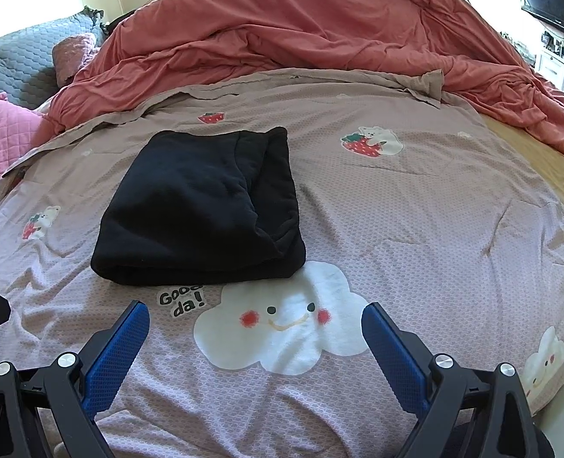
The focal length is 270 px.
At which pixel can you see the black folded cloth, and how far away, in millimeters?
(200, 211), 216 millimeters

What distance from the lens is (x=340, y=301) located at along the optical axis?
0.202 metres

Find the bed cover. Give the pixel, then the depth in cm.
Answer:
[430, 216], 26.3 cm

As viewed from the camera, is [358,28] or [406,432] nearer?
[406,432]

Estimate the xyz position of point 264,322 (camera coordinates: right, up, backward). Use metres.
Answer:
(-0.013, -0.074, -0.201)

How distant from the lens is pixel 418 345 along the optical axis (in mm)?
77

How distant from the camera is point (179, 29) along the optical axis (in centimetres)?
51.3

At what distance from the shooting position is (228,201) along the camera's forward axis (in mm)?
224

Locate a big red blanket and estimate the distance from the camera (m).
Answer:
(322,22), 0.553 m

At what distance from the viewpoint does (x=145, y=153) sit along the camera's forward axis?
0.303m

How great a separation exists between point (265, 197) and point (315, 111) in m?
0.291

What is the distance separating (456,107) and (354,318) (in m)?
0.602

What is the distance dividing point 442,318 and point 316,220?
0.517 ft

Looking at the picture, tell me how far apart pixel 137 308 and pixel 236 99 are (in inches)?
21.13

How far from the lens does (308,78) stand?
1.765 feet

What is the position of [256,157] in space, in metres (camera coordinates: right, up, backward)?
(-0.028, 0.081, -0.292)

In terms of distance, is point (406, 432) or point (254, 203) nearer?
point (406, 432)

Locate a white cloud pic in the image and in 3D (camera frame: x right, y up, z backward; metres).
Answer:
[284,319], at (0.003, -0.072, -0.202)

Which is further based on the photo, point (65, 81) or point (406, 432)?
point (65, 81)

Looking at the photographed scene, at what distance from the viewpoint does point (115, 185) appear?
35.7 cm

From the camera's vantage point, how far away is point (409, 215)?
0.876 ft
